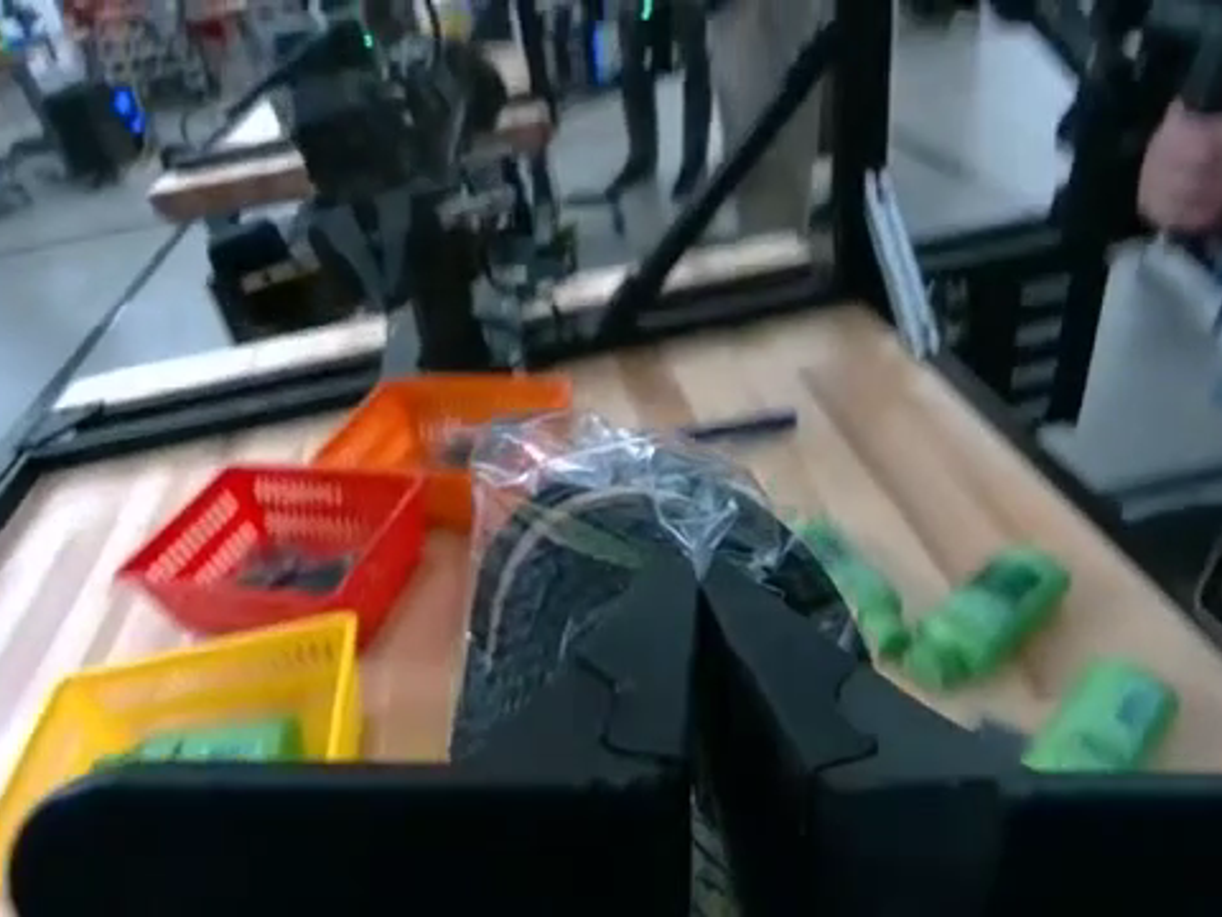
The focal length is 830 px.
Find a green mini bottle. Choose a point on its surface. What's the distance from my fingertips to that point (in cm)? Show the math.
Where the fingertips would meet: pixel (696, 612), depth ≈ 11.0 cm
Green mini bottle: pixel (1001, 607), depth ≈ 45.9 cm
Ahead = object depth - fingertip depth = 45.9 - 11.0 = 34.9 cm
Right of the fingertips ≈ 20.3 cm
Down from the fingertips ≈ 5.9 cm
Total distance = √(ahead² + right² + down²) = √(34.9² + 20.3² + 5.9²) = 40.8 cm
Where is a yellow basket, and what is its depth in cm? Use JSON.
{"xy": [266, 673], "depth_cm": 48.5}
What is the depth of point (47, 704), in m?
0.458
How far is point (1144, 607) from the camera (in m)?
0.478
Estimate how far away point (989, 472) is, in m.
0.612
